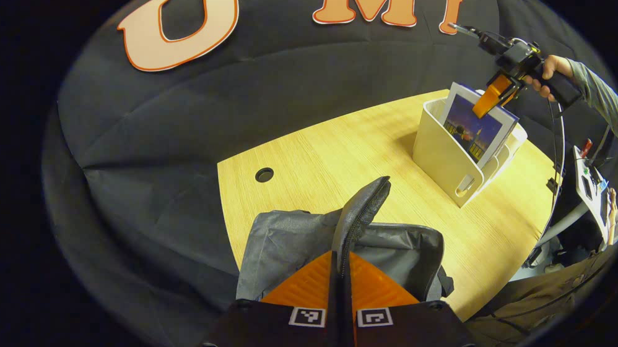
Euclidean the worktop at (x=343, y=145)–the bag at (x=288, y=244):
384 mm
Euclidean the point at (x=210, y=264)–the shelf at (x=446, y=157):
770 mm
Euclidean the point at (x=326, y=297)–the point at (x=417, y=167):
538 mm
Euclidean the point at (x=260, y=231)–the point at (x=270, y=254):
67 mm
Euclidean the point at (x=416, y=176)–the point at (x=351, y=266):
470 mm
the shelf at (x=446, y=157) depth value:
394 mm
the bag at (x=288, y=244) camera depth:
389 mm
